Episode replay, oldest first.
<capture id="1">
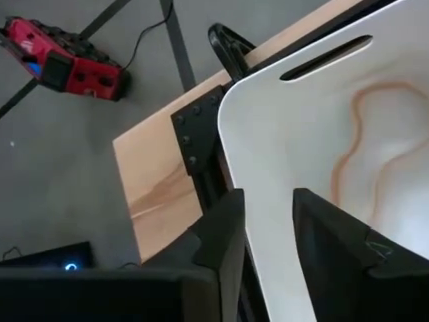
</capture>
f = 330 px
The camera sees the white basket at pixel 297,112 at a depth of 21.3 cm.
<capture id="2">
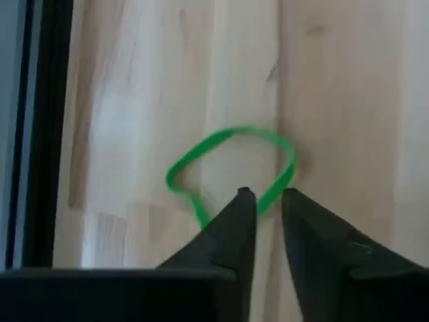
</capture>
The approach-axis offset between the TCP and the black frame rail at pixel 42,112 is 8.1 cm.
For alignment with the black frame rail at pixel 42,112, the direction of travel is left.
